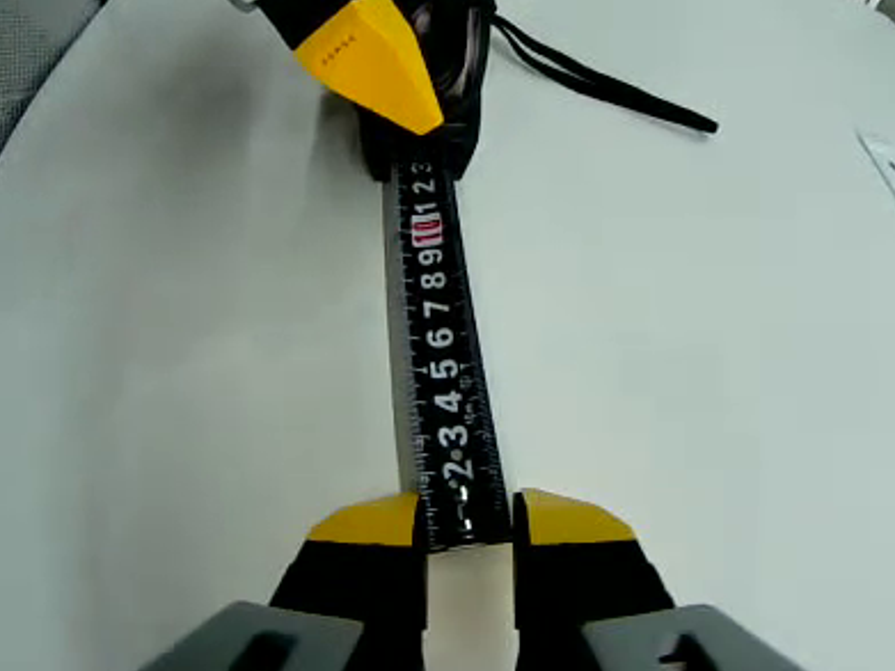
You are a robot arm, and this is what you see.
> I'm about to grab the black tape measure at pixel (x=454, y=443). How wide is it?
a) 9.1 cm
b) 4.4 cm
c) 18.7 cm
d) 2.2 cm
d
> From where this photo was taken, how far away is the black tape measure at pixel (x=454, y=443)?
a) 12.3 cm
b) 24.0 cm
a
